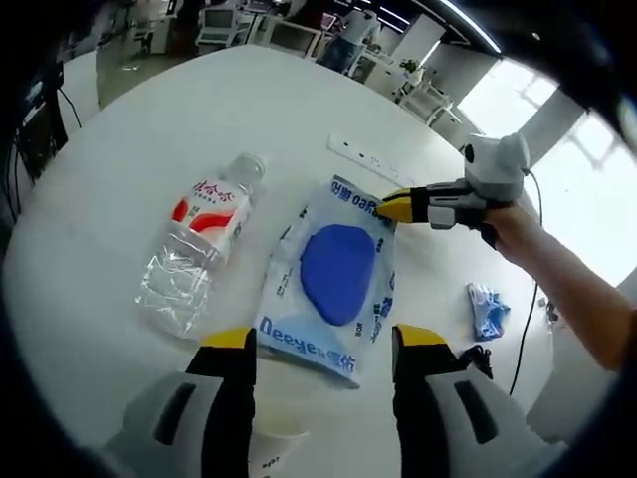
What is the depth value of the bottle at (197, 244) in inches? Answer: approx. 4.5 inches
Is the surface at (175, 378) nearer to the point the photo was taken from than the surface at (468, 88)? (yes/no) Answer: yes
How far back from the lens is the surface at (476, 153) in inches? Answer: approx. 6.8 inches
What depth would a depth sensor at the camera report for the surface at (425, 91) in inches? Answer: approx. 79.1 inches
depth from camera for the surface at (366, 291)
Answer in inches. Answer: approx. 8.2 inches
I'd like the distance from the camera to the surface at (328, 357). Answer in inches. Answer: approx. 5.8 inches
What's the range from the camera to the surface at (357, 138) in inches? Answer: approx. 14.9 inches
